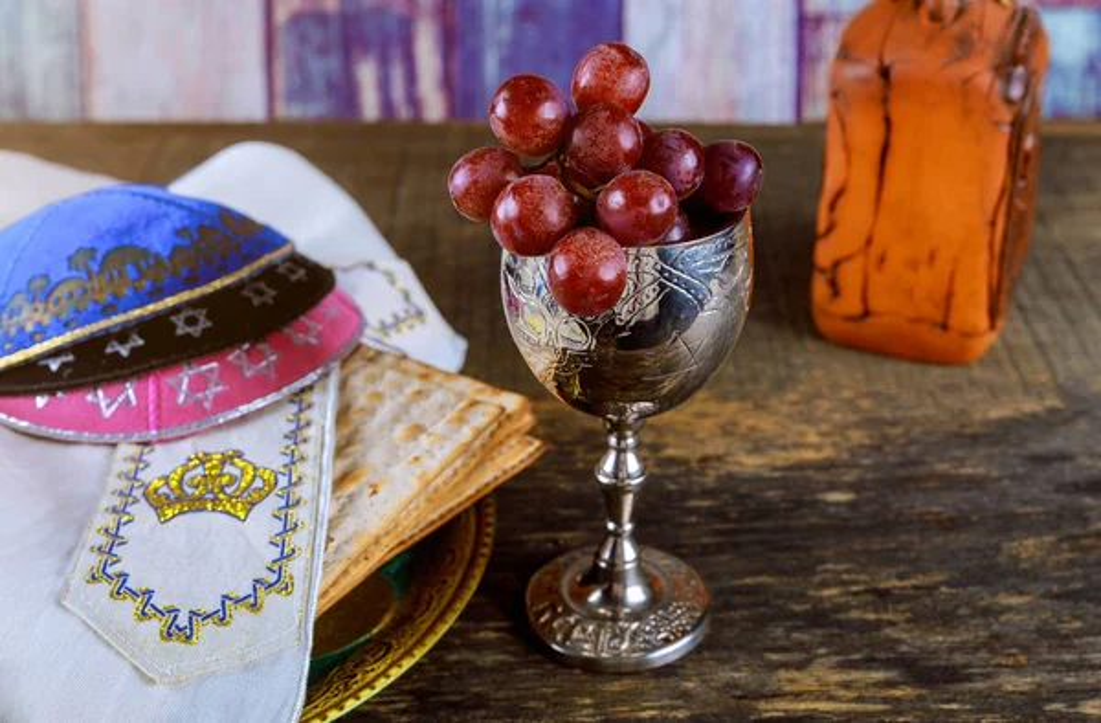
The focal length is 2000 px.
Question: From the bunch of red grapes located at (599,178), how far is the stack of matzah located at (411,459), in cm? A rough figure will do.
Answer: 14 cm

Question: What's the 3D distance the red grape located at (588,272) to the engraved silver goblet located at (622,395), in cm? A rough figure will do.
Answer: 6 cm

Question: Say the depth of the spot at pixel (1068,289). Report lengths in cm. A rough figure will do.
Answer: 90 cm

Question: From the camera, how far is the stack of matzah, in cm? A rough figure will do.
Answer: 68 cm

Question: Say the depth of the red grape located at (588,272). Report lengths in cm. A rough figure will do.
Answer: 57 cm

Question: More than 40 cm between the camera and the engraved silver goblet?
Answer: Yes

